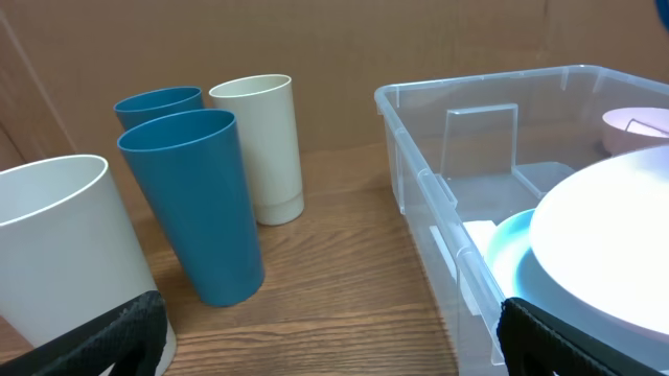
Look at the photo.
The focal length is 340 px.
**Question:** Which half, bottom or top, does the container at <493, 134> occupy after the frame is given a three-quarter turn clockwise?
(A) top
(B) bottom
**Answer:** A

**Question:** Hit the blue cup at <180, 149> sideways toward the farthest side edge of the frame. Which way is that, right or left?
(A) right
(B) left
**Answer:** A

